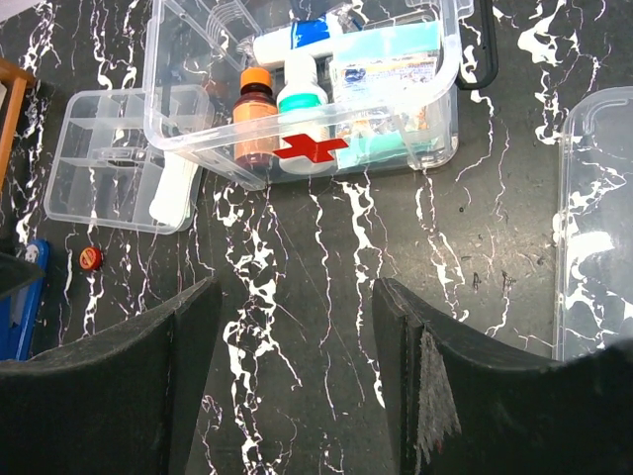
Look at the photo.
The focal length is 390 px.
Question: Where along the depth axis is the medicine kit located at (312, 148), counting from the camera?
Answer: 29.2 cm

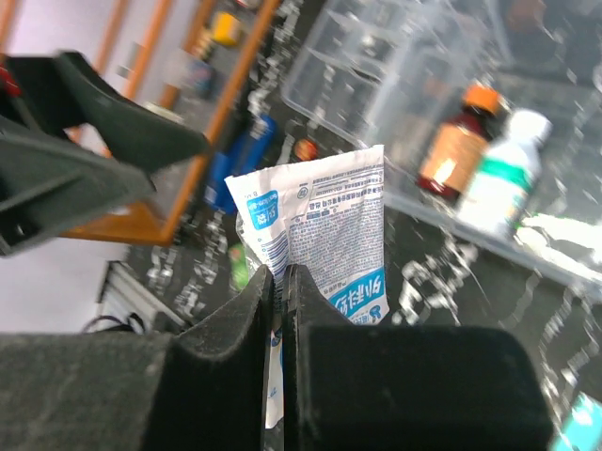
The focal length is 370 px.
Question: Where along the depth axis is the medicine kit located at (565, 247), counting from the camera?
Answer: 29.7 cm

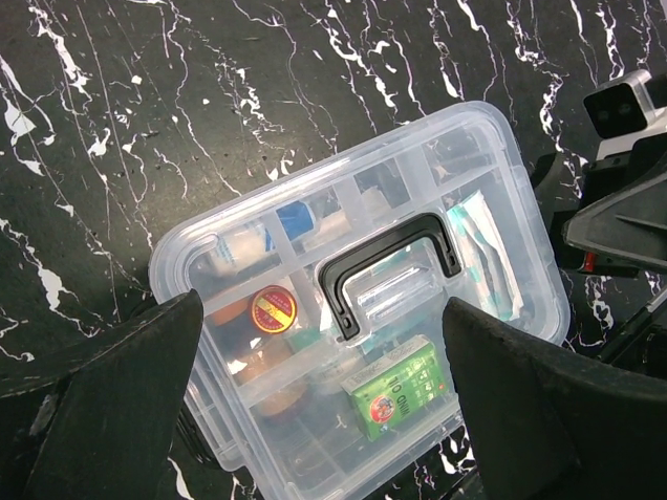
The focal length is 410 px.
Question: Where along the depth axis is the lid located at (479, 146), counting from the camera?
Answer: 23.9 cm

